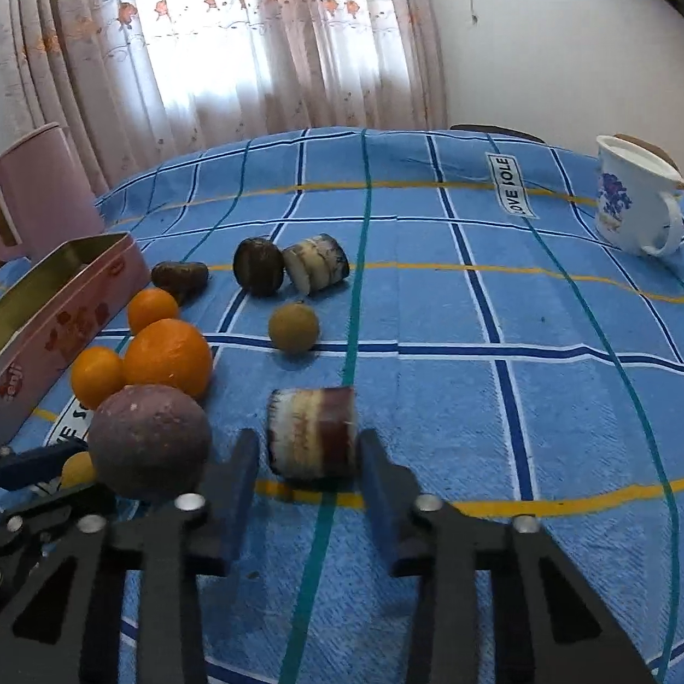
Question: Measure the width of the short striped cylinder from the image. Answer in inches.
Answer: 1.2 inches

